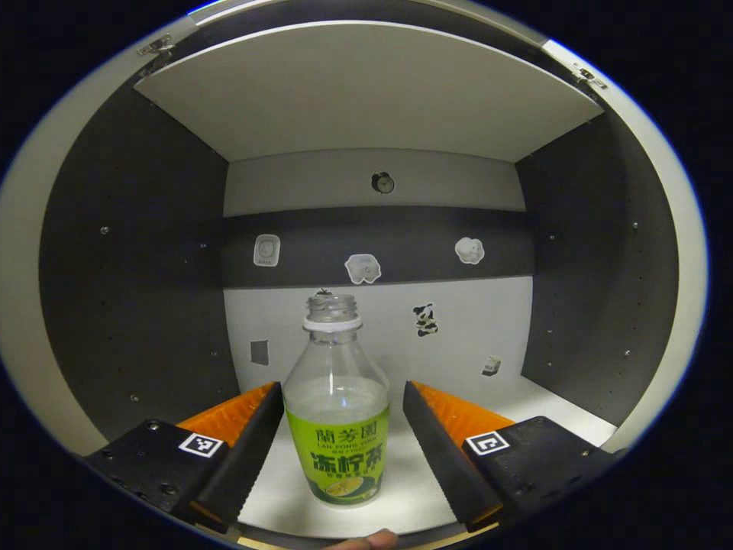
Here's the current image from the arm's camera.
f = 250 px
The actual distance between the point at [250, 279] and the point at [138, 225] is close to 6.9 inches.
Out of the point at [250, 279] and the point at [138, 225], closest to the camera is the point at [138, 225].
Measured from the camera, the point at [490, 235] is 12.5 inches away.
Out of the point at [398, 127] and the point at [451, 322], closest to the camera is the point at [398, 127].
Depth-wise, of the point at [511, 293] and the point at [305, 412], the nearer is the point at [305, 412].
